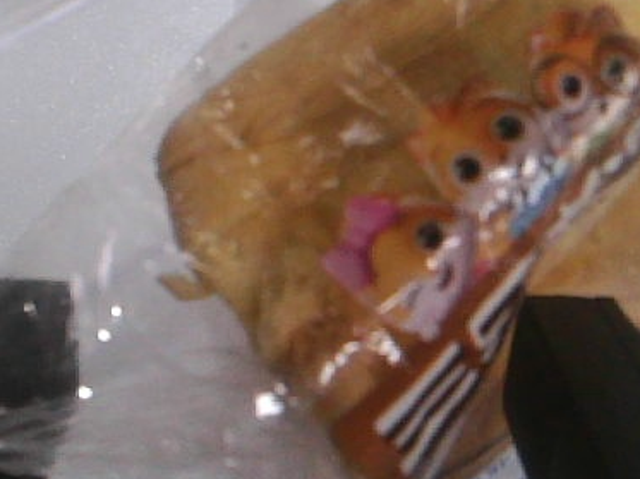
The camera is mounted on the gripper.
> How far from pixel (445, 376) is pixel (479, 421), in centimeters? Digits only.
1.6
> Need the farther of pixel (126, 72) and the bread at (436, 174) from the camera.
pixel (126, 72)
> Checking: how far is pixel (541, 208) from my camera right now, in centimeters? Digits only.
10.3
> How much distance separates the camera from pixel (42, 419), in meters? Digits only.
0.088
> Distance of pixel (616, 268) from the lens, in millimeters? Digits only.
128
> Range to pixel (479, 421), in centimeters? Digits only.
11.6
